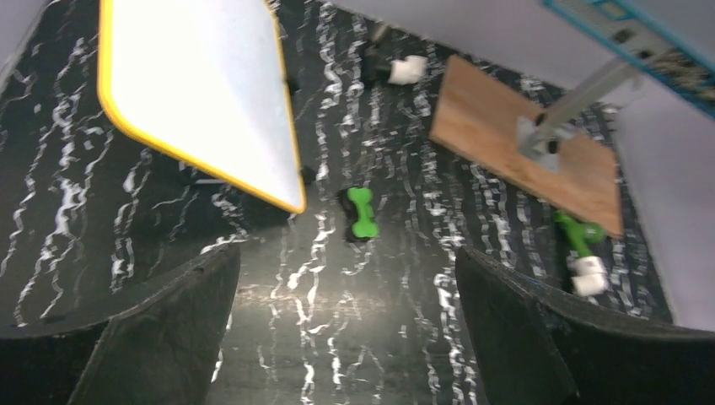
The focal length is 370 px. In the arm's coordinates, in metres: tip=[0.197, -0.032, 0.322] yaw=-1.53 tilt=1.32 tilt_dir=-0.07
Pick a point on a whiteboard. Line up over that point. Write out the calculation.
Whiteboard: at (192, 88)
Going straight down, the gripper lands at: (242, 325)
Gap right in the picture ≈ -0.085 m
Gap up in the picture ≈ 0.179 m
Picture right, in the arm's axes = (cos(yaw), sin(yaw)) = (cos(-1.53), sin(-1.53)) = (0.041, -0.999)
Picture up, in the arm's axes = (-sin(yaw), cos(yaw)) = (0.999, 0.041)
Move = gap right × picture right + gap up × picture up = -0.085 × (0.041, -0.999) + 0.179 × (0.999, 0.041) = (0.175, 0.092) m
New position = tip + move = (0.197, -0.032) + (0.175, 0.092) = (0.372, 0.060) m
Distance to move = √(0.175² + 0.092²) = 0.198 m
Already lined up (within 0.02 m)? 0.198 ≥ 0.02, so no
